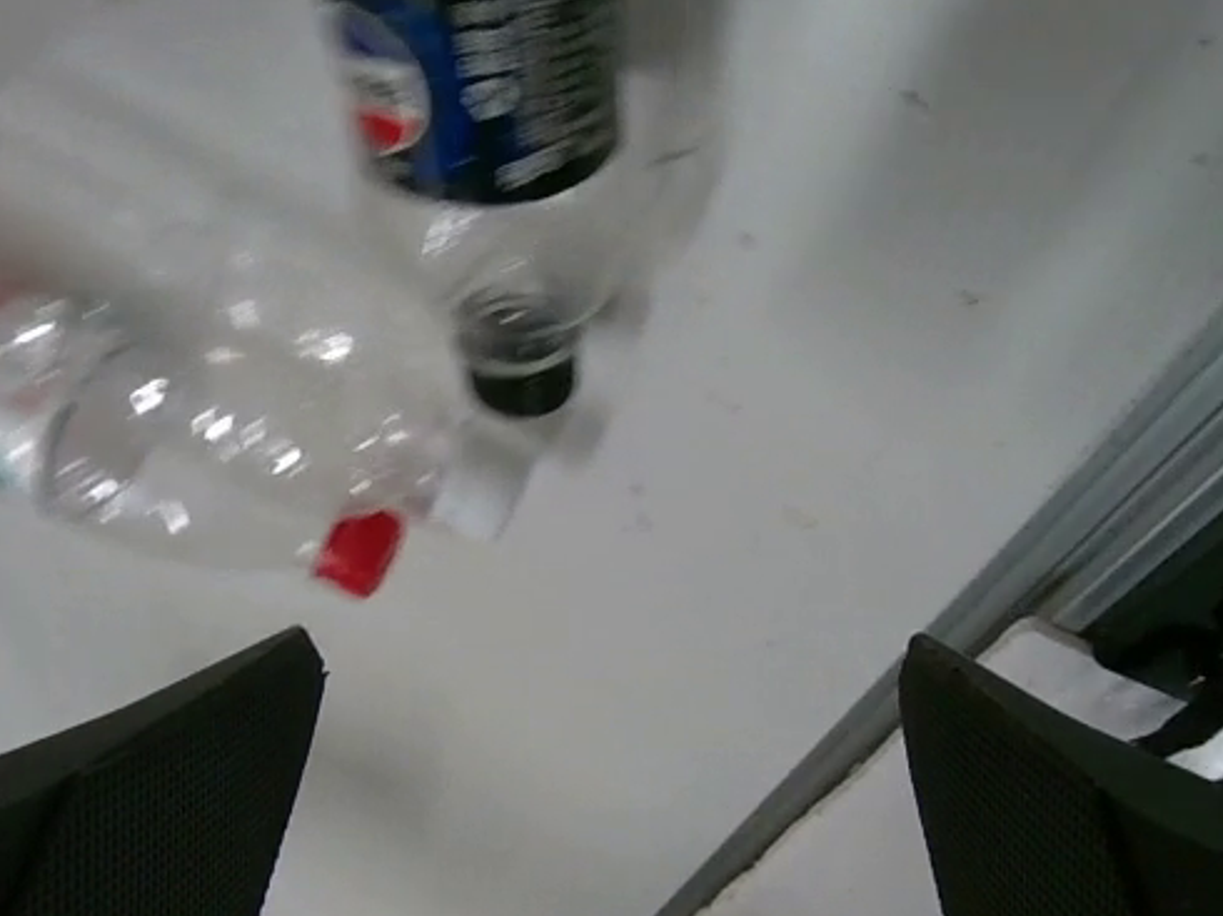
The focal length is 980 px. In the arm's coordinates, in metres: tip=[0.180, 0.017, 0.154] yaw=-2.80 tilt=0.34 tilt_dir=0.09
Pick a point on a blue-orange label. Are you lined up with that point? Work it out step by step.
Blue-orange label: at (480, 78)
Spot straight below the gripper: (812, 224)
Offset right in the image ≈ -0.053 m
Offset up in the image ≈ 0.051 m
Image right, in the arm's axes = (cos(yaw), sin(yaw)) = (cos(-2.80), sin(-2.80)) = (-0.942, -0.335)
Image up, in the arm's axes = (-sin(yaw), cos(yaw)) = (0.335, -0.942)
Move = offset right · image right + offset up · image up = -0.053 · (-0.942, -0.335) + 0.051 · (0.335, -0.942) = (0.067, -0.030) m
Goal = tip + move = (0.180, 0.017) + (0.067, -0.030) = (0.247, -0.013) m
Distance to move = √(0.067² + (-0.030)²) = 0.073 m
Lined up (within 0.02 m)? 0.073 ≥ 0.02, so no
